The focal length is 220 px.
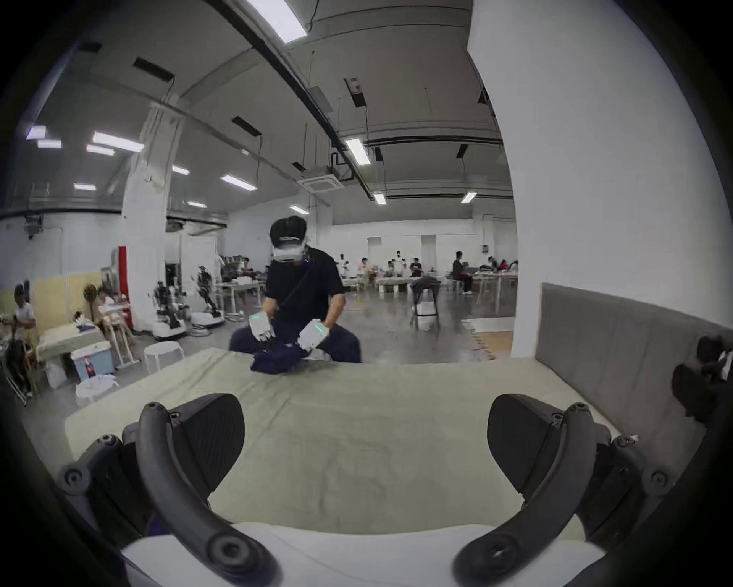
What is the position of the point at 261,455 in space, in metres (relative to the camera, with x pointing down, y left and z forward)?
(0.422, 0.277, 0.422)

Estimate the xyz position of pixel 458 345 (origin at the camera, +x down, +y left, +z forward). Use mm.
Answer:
(616, -1094, 2414)

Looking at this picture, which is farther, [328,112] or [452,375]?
[328,112]

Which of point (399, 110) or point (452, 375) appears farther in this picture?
point (399, 110)

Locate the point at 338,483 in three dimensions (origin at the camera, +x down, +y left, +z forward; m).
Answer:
(0.422, 0.064, 0.362)

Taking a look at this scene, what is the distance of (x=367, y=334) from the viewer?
3.090 meters

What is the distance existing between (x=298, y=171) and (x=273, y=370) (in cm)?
931.3

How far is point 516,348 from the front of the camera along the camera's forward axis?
4.190 feet

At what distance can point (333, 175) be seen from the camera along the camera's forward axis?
5065mm

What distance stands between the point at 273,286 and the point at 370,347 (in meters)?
1.574

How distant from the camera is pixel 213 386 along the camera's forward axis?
733 mm

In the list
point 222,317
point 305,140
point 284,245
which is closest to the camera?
point 284,245

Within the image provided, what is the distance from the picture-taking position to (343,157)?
4522 millimetres

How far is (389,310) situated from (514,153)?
3.937 meters

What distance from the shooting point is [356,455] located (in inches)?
17.79

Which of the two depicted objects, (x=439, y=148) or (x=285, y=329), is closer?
(x=285, y=329)

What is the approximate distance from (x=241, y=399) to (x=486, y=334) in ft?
9.335

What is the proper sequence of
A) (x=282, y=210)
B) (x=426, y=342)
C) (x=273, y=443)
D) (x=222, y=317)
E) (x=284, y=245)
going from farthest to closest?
(x=282, y=210), (x=222, y=317), (x=426, y=342), (x=284, y=245), (x=273, y=443)

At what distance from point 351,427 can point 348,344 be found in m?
0.631

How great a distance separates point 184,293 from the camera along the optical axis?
3142mm

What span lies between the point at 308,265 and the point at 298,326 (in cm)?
39.9

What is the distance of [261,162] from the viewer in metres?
5.108

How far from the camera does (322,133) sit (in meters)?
5.573
